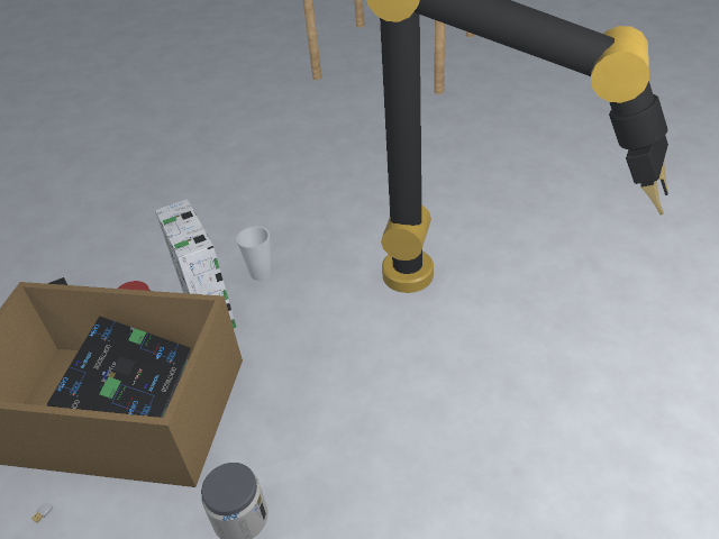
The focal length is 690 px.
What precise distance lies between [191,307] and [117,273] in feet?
1.274

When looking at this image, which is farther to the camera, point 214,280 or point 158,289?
point 158,289

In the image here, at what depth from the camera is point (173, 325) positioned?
3.997 feet

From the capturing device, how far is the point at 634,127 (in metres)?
1.029

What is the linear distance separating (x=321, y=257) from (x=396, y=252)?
218mm

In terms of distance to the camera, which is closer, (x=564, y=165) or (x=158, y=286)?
(x=158, y=286)

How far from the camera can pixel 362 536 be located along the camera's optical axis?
1.011m

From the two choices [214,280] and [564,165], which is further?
[564,165]

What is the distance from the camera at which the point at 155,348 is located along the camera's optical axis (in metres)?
1.201

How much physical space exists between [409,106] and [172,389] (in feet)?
2.017

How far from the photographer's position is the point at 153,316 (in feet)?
3.970

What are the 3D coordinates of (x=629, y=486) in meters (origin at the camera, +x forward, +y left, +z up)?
(1.037, -0.410, -0.330)

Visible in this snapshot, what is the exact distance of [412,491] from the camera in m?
1.058

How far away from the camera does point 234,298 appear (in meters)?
1.400

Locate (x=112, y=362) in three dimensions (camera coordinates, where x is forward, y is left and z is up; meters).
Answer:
(1.157, 0.414, -0.156)

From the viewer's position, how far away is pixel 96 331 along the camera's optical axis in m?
1.183

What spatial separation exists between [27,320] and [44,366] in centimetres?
10.7
